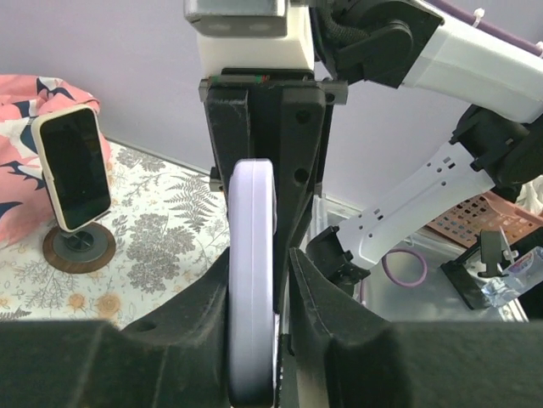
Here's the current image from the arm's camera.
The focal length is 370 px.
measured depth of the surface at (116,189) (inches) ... 24.7
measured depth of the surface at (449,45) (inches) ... 10.9
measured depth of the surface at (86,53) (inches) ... 26.7
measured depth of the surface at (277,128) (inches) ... 7.9
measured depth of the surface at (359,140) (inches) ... 30.3
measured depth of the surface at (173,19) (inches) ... 25.1
